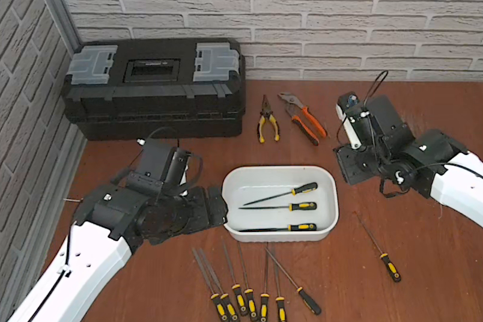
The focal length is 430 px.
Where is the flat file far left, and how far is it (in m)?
(217, 300), 0.850 m
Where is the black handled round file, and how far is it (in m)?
(313, 306), 0.839 m
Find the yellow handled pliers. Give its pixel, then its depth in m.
(265, 113), 1.144 m
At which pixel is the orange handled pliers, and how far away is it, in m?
(301, 116), 1.145 m
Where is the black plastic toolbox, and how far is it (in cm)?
(194, 86), 97.9 cm
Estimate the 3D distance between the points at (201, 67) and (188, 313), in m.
0.527
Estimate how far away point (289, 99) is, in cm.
117.8
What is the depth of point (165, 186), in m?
0.593
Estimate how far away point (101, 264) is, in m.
0.470
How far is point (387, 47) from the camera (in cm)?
118.5
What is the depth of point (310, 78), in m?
1.261
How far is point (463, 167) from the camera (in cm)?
52.4
